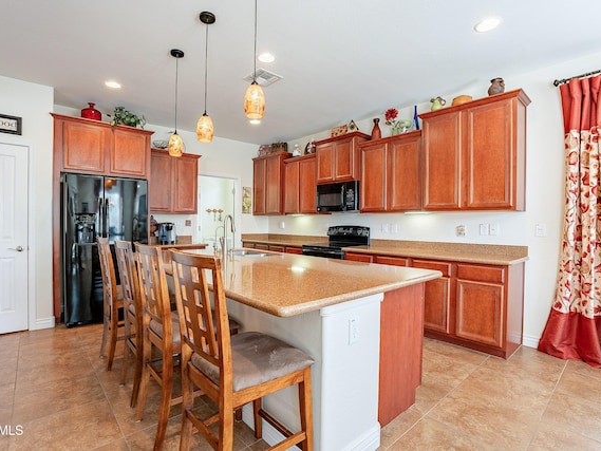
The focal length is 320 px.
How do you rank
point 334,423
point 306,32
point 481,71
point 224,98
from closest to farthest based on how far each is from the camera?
point 334,423, point 306,32, point 481,71, point 224,98

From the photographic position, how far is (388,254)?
11.9ft

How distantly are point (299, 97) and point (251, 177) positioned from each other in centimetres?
248

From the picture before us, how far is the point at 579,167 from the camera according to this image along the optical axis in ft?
9.60

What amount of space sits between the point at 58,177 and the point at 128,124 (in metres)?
1.07

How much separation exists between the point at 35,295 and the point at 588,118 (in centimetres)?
569

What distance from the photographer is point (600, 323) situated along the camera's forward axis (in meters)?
2.87

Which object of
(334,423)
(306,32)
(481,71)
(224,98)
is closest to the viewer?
(334,423)

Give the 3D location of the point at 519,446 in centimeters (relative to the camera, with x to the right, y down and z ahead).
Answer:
(118, 119, 180)

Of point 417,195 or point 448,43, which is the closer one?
point 448,43

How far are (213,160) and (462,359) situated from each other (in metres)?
4.53

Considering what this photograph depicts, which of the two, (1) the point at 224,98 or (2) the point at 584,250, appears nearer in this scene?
(2) the point at 584,250

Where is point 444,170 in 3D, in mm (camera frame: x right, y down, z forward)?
(1514, -582, 3488)

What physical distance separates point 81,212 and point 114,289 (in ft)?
5.46

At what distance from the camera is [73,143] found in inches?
142

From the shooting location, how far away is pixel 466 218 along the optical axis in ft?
12.1

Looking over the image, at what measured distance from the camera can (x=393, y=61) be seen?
9.96ft

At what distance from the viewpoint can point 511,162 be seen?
3037 millimetres

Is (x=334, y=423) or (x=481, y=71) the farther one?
(x=481, y=71)

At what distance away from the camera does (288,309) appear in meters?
1.18

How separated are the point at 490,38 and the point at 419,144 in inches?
49.2

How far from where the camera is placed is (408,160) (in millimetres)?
3861

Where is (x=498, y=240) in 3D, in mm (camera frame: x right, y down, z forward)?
(2055, 155, 3466)
